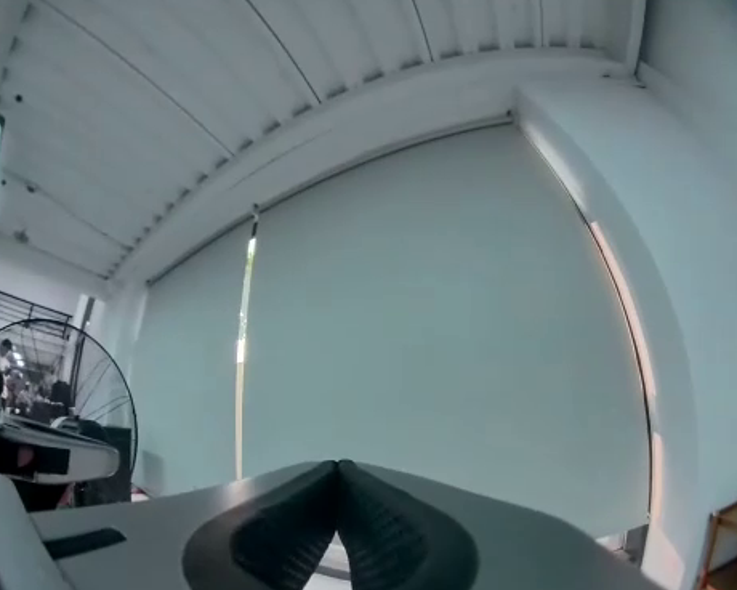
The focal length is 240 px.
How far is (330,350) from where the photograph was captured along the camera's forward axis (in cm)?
115.3

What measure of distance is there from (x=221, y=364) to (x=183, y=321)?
0.773 meters

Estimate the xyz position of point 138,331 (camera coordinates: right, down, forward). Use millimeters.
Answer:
(-2655, 319, 2077)

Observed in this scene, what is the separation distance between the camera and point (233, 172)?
1.654 meters

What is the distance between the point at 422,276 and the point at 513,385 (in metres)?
0.606

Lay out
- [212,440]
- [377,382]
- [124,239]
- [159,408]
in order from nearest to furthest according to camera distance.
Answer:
1. [377,382]
2. [212,440]
3. [159,408]
4. [124,239]

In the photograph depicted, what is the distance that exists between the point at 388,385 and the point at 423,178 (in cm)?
116.5

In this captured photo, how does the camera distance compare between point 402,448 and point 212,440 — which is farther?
point 212,440

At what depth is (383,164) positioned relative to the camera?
1.571 m

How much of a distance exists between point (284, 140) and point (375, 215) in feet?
2.881

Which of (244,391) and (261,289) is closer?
(244,391)

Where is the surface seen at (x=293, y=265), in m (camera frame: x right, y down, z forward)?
(-0.458, -0.193, 1.476)

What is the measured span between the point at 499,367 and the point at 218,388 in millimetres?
1573

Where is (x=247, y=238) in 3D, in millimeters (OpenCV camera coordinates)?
(-945, -480, 1800)

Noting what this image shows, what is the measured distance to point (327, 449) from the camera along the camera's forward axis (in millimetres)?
948

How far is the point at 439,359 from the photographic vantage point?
38.26 inches

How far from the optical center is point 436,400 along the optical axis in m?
0.907

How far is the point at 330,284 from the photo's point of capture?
1.314 metres

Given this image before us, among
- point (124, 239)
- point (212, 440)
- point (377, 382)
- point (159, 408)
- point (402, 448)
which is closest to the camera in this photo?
point (402, 448)

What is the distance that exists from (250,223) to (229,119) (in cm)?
83.5

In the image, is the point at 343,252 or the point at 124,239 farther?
the point at 124,239

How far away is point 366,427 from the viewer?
0.945m

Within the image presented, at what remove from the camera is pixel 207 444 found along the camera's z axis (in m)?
1.162
